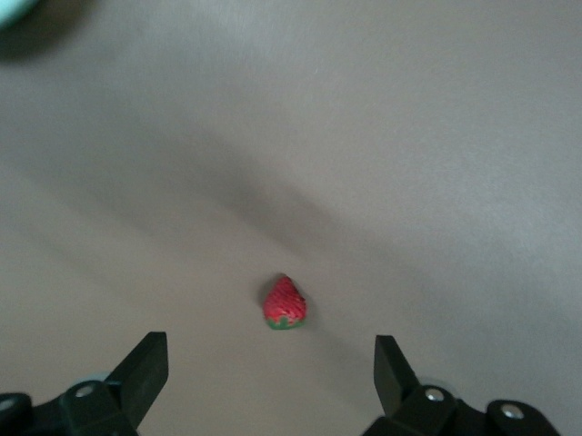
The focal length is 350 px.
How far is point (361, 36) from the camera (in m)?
0.213
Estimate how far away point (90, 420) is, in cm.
9.2
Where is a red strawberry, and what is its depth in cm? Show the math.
Pixel: (284, 306)
Edges: (271, 290), (297, 326)
Apparent size = sqrt((297 - 271)^2 + (326 - 290)^2) = 44 px
Actual size: about 3.1 cm
Distance from the camera = focal length * actual size / apparent size = 350 * 3.1 / 44 = 24.7 cm
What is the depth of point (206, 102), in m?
0.235
